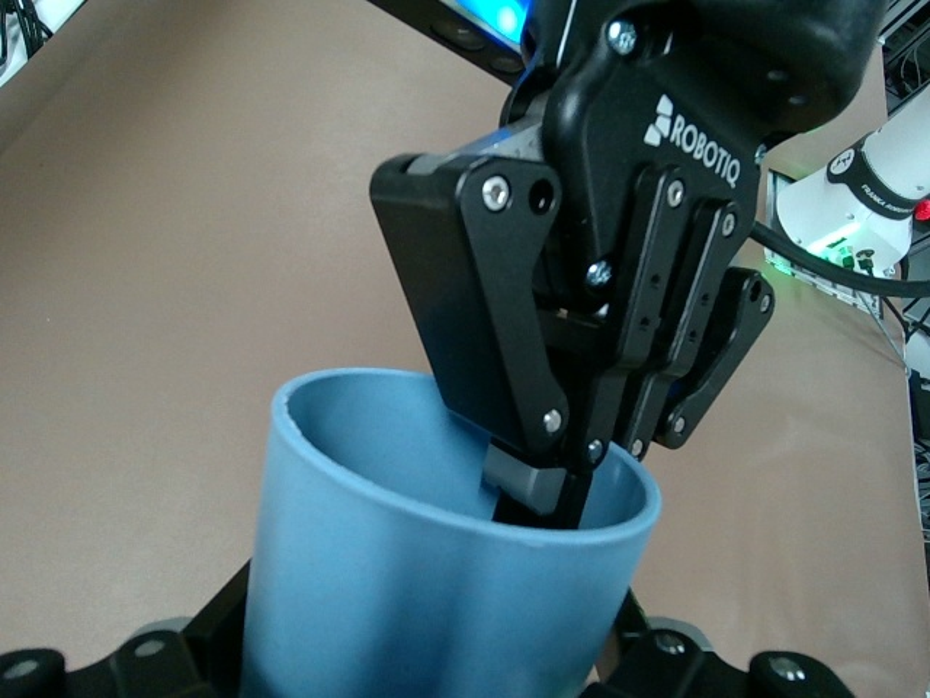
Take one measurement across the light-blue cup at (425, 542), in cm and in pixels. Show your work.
Actual size ≈ 7.3 cm
Endpoints: (258, 528), (637, 561)
Size in pixels = √((637 - 258)² + (561 - 528)²) = 380 px
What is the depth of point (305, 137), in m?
0.656
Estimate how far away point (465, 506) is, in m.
0.158
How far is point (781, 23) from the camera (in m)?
0.113
